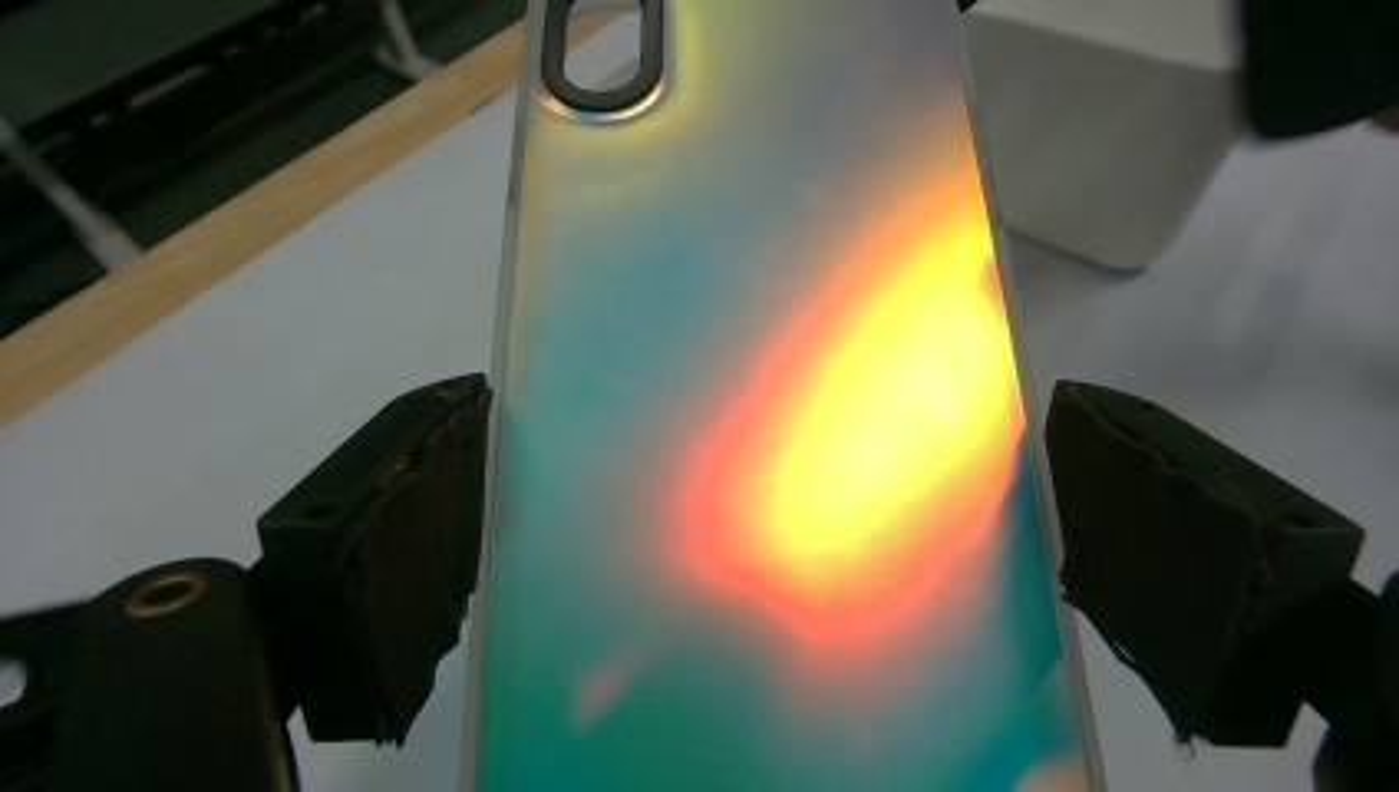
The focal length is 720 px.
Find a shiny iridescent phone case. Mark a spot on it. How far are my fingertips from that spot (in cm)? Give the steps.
Where the fingertips would meet: pixel (760, 444), depth: about 11.4 cm
Shiny iridescent phone case: pixel (773, 612), depth: about 8.1 cm
Forward = object depth - fingertip depth = 8.1 - 11.4 = -3.3 cm
Right of the fingertips: about -0.1 cm
Down from the fingertips: about 1.7 cm
Total distance = sqrt(forward^2 + right^2 + down^2) = sqrt((-3.3)^2 + (-0.1)^2 + 1.7^2) = 3.7 cm
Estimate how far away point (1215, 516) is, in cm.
6.5
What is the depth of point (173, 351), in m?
0.329
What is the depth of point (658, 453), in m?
0.086
